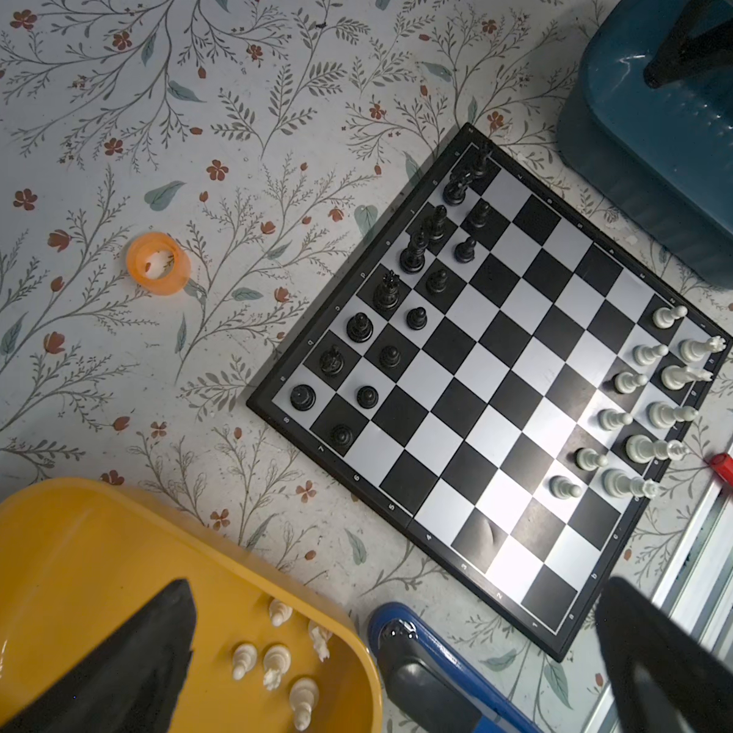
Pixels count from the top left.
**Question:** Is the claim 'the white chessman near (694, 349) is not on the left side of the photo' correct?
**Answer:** Yes

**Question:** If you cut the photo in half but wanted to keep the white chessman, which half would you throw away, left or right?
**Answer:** Left

